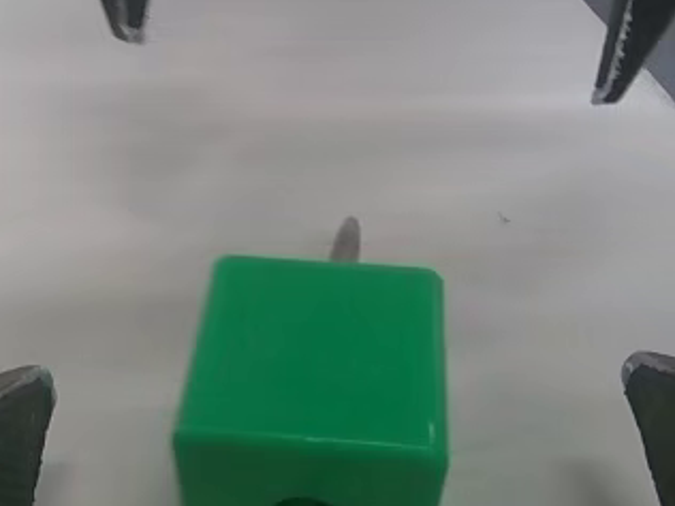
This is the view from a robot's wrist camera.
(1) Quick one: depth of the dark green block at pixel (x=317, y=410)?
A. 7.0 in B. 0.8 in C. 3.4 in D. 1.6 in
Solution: C.
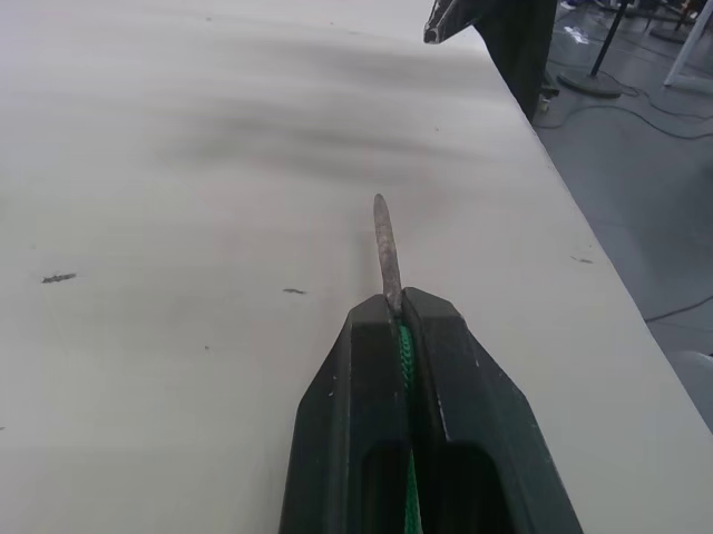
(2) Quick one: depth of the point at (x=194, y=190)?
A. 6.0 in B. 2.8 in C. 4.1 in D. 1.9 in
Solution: A.
